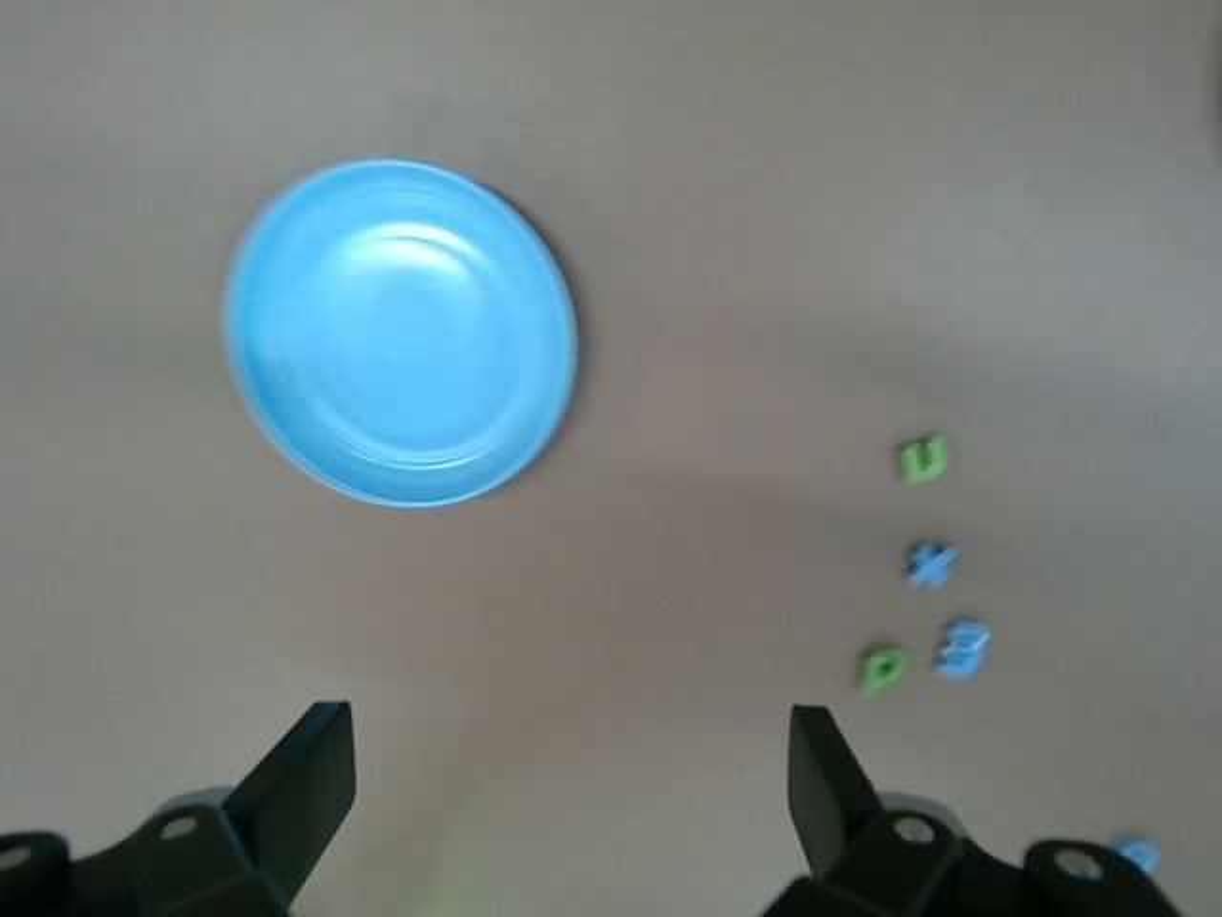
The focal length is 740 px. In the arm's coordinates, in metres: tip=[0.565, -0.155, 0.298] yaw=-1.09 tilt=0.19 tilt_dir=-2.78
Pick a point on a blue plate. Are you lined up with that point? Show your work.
Blue plate: at (401, 329)
Spot straight below the gripper: (611, 431)
Offset right in the image: about -0.125 m
Offset up in the image: about 0.066 m
Image right, in the arm's axes = (cos(yaw), sin(yaw)) = (cos(-1.09), sin(-1.09)) = (0.462, -0.887)
Image up, in the arm's axes = (-sin(yaw), cos(yaw)) = (0.887, 0.462)
Move = offset right * image right + offset up * image up = -0.125 * (0.462, -0.887) + 0.066 * (0.887, 0.462) = (0.001, 0.141) m
Goal = tip + move = (0.565, -0.155) + (0.001, 0.141) = (0.566, -0.014) m
Length of the move = sqrt(0.001^2 + 0.141^2) = 0.141 m
Lined up (within 0.02 m)? 0.141 >= 0.02, so no
